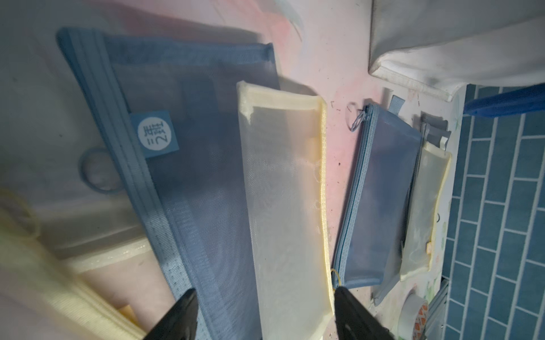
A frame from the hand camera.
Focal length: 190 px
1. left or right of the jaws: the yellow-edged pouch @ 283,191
right
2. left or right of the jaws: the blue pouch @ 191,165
left
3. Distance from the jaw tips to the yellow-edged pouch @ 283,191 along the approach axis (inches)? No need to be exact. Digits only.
3
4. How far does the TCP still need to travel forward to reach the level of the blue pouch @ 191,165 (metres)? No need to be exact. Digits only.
0.05
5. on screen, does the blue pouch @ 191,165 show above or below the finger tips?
above
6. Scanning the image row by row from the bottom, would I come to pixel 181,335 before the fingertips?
yes
